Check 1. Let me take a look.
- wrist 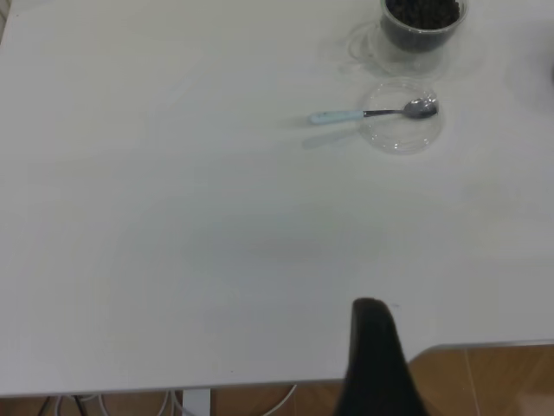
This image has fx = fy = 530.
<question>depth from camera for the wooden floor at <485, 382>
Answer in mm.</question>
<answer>1155mm</answer>
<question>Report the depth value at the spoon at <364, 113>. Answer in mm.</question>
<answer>553mm</answer>
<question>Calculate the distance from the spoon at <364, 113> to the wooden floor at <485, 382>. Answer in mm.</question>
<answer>840mm</answer>
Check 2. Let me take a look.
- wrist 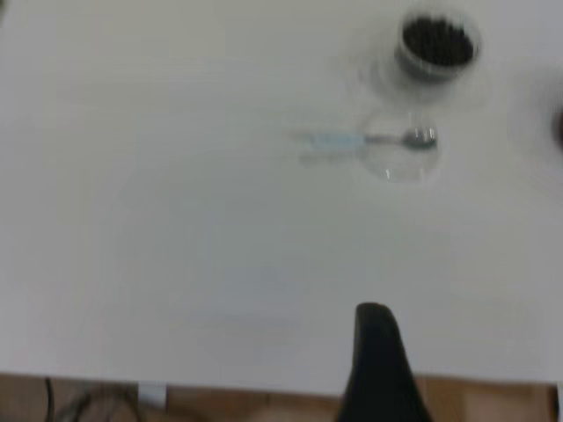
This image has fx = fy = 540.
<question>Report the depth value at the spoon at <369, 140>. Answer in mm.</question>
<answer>564mm</answer>
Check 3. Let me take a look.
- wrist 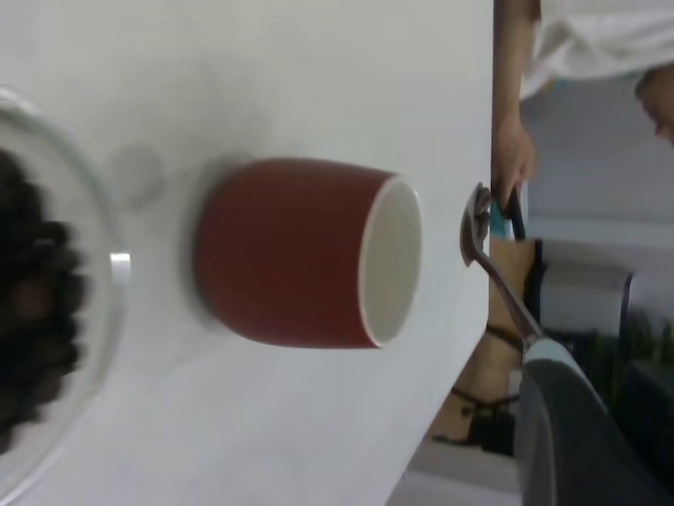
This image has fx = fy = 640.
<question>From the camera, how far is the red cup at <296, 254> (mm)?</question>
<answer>272mm</answer>
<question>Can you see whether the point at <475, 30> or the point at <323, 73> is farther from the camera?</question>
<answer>the point at <475, 30></answer>
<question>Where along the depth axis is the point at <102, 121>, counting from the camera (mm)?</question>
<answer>250mm</answer>
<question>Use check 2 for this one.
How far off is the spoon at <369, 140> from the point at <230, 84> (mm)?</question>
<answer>158mm</answer>
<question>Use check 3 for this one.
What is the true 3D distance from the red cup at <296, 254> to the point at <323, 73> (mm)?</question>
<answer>175mm</answer>
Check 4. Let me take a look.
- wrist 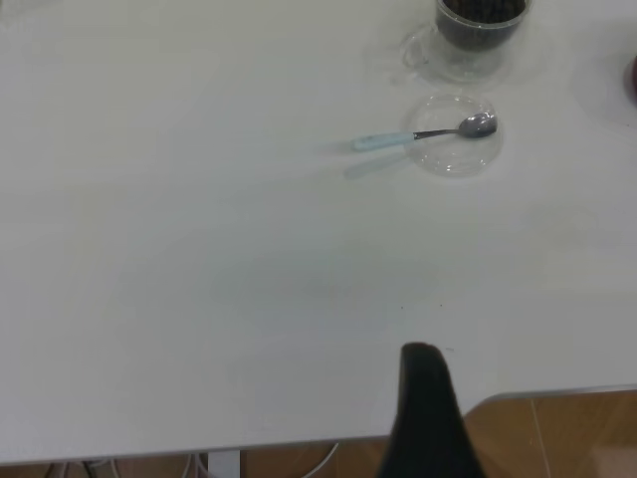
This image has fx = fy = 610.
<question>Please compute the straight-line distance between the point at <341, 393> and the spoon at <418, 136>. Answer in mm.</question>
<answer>242mm</answer>
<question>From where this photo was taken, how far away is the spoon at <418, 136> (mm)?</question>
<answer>552mm</answer>
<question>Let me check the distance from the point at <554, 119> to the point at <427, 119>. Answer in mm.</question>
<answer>115mm</answer>
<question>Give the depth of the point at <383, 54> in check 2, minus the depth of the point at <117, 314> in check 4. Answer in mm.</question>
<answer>121mm</answer>
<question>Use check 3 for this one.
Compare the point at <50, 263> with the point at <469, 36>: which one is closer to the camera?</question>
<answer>the point at <50, 263></answer>
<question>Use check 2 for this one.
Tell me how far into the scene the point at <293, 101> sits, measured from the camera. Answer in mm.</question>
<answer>573mm</answer>
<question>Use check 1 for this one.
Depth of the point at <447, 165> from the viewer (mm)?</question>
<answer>528mm</answer>
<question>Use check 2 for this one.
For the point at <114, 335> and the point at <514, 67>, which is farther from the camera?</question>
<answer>the point at <514, 67></answer>
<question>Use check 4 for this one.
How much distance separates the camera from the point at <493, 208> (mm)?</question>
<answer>521mm</answer>
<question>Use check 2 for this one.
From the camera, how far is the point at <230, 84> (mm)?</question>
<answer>574mm</answer>
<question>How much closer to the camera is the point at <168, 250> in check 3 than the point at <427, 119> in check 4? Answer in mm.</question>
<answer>272mm</answer>
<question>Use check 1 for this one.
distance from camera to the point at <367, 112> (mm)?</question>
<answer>554mm</answer>
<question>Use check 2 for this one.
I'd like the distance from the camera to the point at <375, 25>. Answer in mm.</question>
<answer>619mm</answer>
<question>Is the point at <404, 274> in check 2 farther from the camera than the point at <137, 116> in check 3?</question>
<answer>yes</answer>
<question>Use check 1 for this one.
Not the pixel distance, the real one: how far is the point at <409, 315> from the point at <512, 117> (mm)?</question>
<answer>243mm</answer>
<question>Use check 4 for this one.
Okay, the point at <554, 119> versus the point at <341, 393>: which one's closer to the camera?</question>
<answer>the point at <341, 393></answer>
